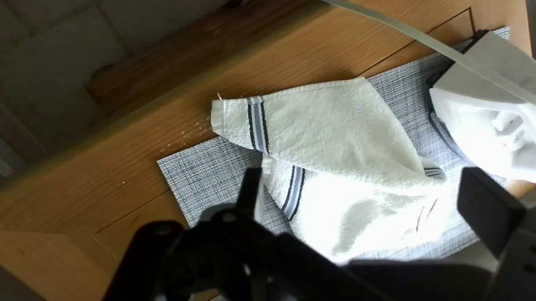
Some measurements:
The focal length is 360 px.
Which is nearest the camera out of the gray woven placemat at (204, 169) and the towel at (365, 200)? gray woven placemat
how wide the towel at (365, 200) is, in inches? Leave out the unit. 6.4
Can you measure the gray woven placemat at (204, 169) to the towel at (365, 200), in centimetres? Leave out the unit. 20.2
